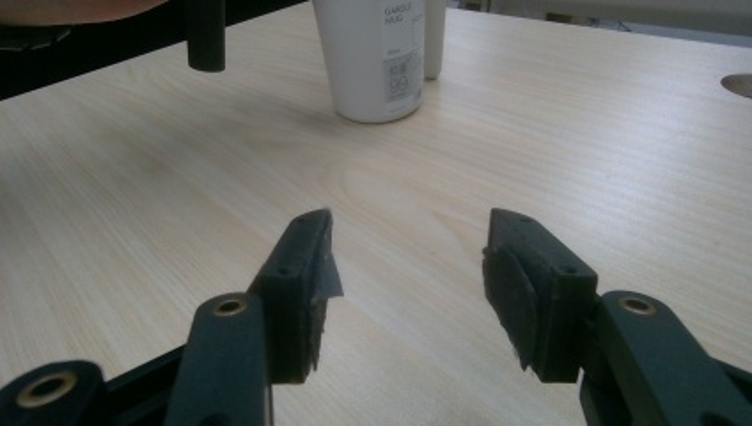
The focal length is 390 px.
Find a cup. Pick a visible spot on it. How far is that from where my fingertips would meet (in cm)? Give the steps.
Where the fingertips would meet: pixel (405, 235), depth ≈ 11.2 cm
Cup: pixel (373, 61), depth ≈ 24.6 cm
Forward = object depth − fingertip depth = 24.6 − 11.2 = 13.4 cm
Right of the fingertips ≈ -1.0 cm
Down from the fingertips ≈ -10.3 cm
Straight-line distance = √(forward² + right² + down²) = √(13.4² + (-1.0)² + (-10.3)²) = 16.9 cm
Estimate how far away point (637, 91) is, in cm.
28.6
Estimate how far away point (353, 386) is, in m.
0.141
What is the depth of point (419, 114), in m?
0.288
